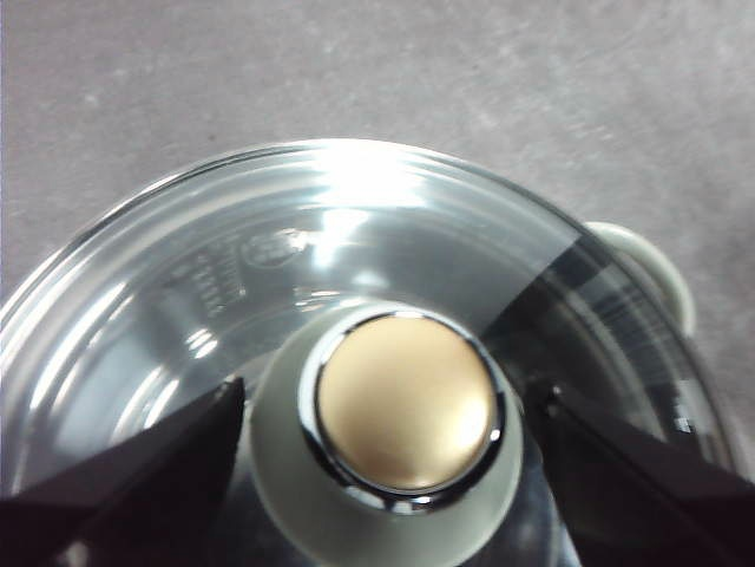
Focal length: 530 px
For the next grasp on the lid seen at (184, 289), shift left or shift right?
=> left
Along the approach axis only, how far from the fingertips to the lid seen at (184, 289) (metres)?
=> 0.086 metres
